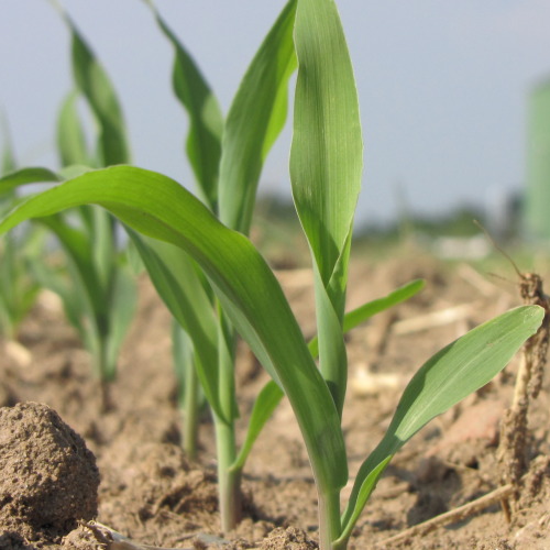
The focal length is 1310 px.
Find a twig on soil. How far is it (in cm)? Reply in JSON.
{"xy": [525, 392], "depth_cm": 46.4}
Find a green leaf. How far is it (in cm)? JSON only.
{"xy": [226, 278], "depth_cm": 38.7}
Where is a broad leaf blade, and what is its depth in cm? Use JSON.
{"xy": [444, 389], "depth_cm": 41.0}
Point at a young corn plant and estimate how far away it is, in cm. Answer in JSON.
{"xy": [74, 229], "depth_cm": 64.5}
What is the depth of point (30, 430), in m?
0.430
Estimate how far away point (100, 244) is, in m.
0.664
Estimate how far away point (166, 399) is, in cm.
71.0
